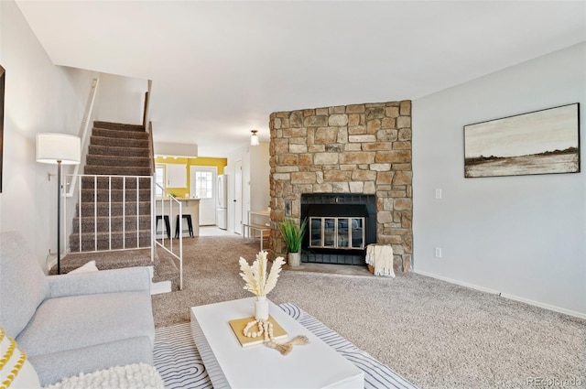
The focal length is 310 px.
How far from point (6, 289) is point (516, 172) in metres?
3.98

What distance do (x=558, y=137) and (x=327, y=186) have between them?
2582 mm

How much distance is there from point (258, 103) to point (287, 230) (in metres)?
1.82

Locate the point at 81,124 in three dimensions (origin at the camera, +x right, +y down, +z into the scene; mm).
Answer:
(-3132, -1028, 4535)

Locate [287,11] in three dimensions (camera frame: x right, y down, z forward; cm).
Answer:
(-4, -129, 216)

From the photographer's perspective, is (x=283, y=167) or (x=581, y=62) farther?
(x=283, y=167)

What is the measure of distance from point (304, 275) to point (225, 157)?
23.0 feet

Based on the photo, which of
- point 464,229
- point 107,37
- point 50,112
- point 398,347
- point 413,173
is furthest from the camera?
point 413,173

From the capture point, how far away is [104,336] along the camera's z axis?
142cm

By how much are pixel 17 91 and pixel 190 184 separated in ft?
24.8

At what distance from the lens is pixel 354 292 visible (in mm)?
3338

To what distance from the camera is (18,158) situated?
2268 millimetres

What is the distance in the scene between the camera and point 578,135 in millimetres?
2646

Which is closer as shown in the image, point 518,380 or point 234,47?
point 518,380

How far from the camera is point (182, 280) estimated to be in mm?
3488

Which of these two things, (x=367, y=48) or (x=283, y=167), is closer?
(x=367, y=48)

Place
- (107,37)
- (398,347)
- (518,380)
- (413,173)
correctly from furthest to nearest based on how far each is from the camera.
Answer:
1. (413,173)
2. (107,37)
3. (398,347)
4. (518,380)

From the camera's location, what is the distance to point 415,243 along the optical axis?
4.20 m

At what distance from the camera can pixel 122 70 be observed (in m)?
3.18

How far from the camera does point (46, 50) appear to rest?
277 cm

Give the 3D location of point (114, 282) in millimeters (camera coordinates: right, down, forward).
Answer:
(-1182, 583, 2037)

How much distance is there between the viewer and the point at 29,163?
2498mm

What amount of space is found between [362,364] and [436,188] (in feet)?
9.15
